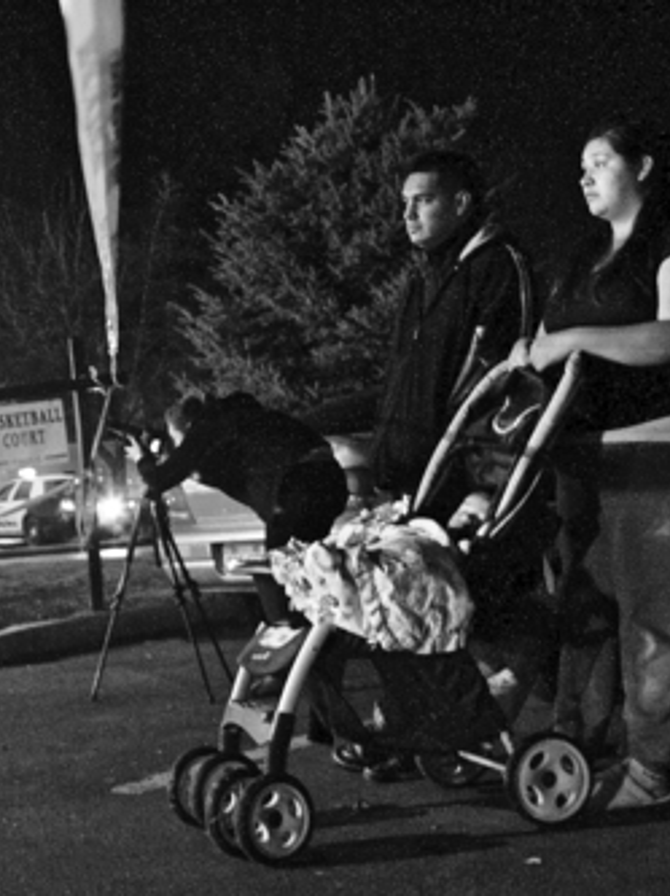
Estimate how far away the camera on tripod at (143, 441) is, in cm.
715.6
